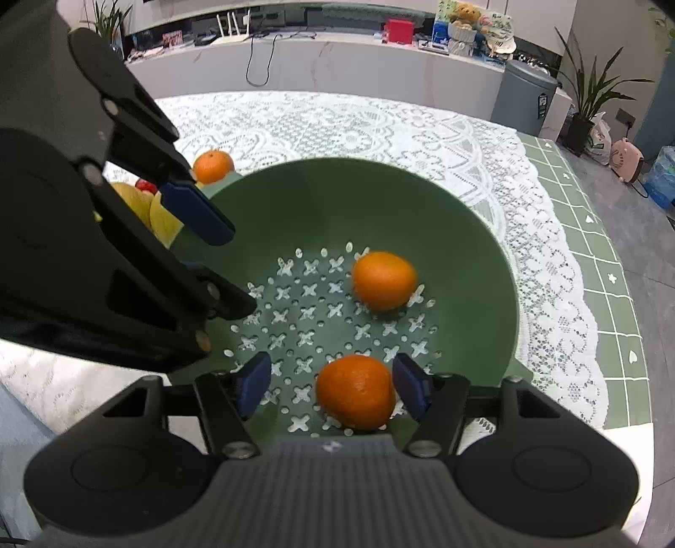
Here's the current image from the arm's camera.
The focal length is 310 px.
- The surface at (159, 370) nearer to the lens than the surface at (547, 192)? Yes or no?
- yes
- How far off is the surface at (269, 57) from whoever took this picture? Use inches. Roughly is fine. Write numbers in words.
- forty-nine inches
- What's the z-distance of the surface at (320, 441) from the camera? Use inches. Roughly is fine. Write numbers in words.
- two inches
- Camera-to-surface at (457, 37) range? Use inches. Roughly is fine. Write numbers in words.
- forty-three inches
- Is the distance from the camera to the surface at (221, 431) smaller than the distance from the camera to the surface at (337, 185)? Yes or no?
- yes
